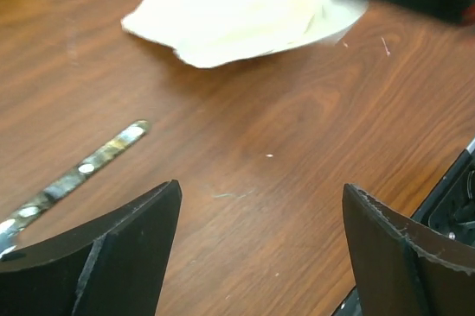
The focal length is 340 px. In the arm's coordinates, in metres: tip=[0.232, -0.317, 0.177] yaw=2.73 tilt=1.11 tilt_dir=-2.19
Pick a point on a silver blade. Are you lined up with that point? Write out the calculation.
Silver blade: pixel (72, 180)
Spot straight below the gripper: (196, 204)
Offset right in the image ~ -0.097 m
Offset up in the image ~ 0.017 m
Image right, in the arm's axes = (cos(yaw), sin(yaw)) = (cos(2.73), sin(2.73)) = (-0.916, 0.400)
Image up, in the arm's axes = (-sin(yaw), cos(yaw)) = (-0.400, -0.916)
Move = offset right * image right + offset up * image up = -0.097 * (-0.916, 0.400) + 0.017 * (-0.400, -0.916) = (0.082, -0.054) m
Target = tip + move = (0.232, -0.317) + (0.082, -0.054) = (0.314, -0.371) m
Distance to move = sqrt(0.082**2 + (-0.054)**2) = 0.098 m
Lined up (within 0.02 m)? 0.098 >= 0.02, so no
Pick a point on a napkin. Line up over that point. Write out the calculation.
Napkin: pixel (210, 7)
Spot straight below the gripper: (196, 204)
Offset right in the image ~ 0.000 m
Offset up in the image ~ 0.181 m
Image right, in the arm's axes = (cos(yaw), sin(yaw)) = (cos(2.73), sin(2.73)) = (-0.916, 0.400)
Image up, in the arm's axes = (-sin(yaw), cos(yaw)) = (-0.400, -0.916)
Move = offset right * image right + offset up * image up = 0.000 * (-0.916, 0.400) + 0.181 * (-0.400, -0.916) = (-0.072, -0.166) m
Target = tip + move = (0.232, -0.317) + (-0.072, -0.166) = (0.160, -0.483) m
Distance to move = sqrt((-0.072)**2 + (-0.166)**2) = 0.181 m
Lined up before the move (within 0.02 m)? 0.181 >= 0.02, so no
